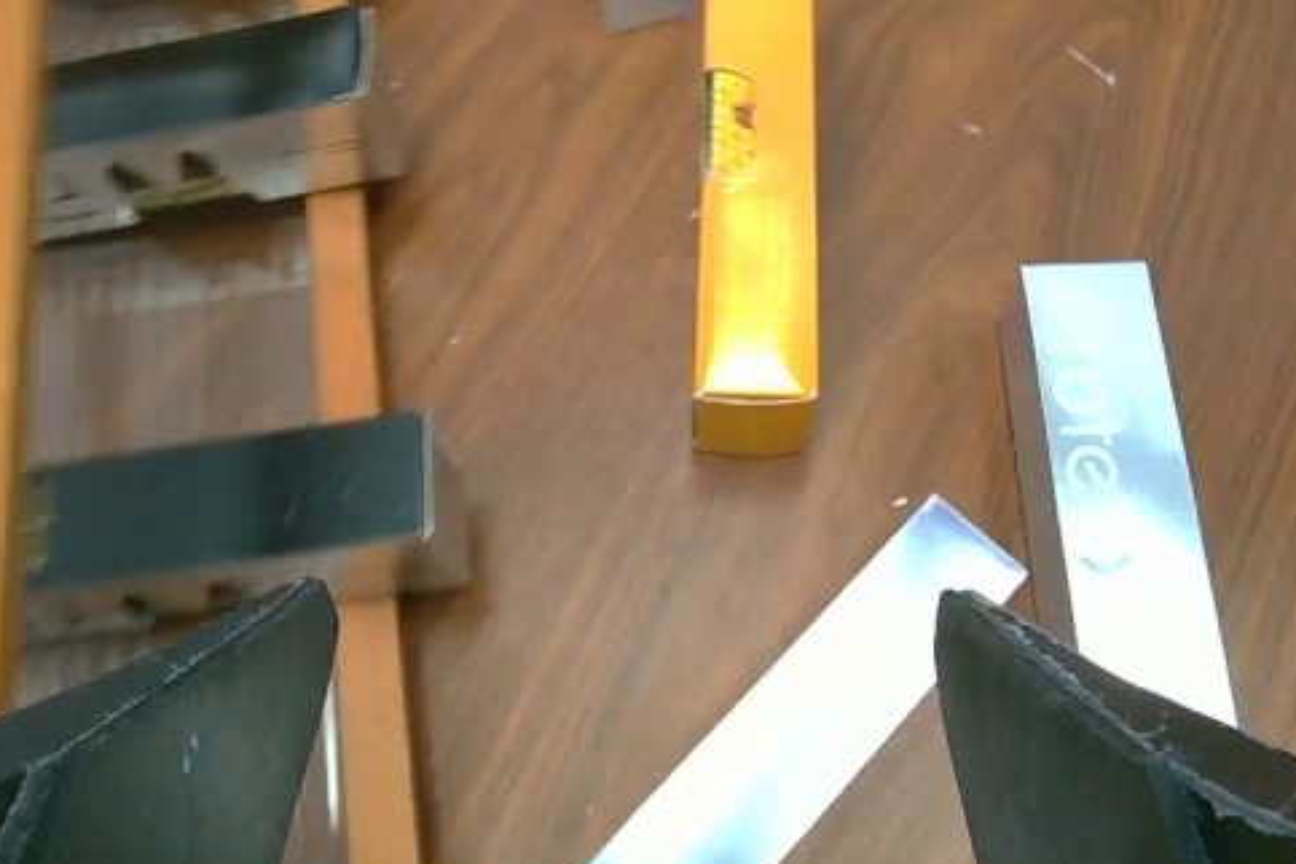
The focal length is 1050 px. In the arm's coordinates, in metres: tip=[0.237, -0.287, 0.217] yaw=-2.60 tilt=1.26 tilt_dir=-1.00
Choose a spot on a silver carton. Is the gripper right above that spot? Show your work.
Silver carton: at (779, 752)
Going straight down, the gripper lands at: (692, 753)
Offset right in the picture ≈ 0.025 m
Offset up in the picture ≈ 0.000 m
Picture right, in the arm's axes = (cos(yaw), sin(yaw)) = (cos(-2.60), sin(-2.60)) = (-0.857, -0.516)
Picture up, in the arm's axes = (-sin(yaw), cos(yaw)) = (0.516, -0.857)
Move = offset right × picture right + offset up × picture up = 0.025 × (-0.857, -0.516) + 0.000 × (0.516, -0.857) = (-0.021, -0.013) m
Goal = tip + move = (0.237, -0.287) + (-0.021, -0.013) = (0.216, -0.300) m
Distance to move = √((-0.021)² + (-0.013)²) = 0.025 m
Lined up (within 0.02 m)? 0.025 ≥ 0.02, so no
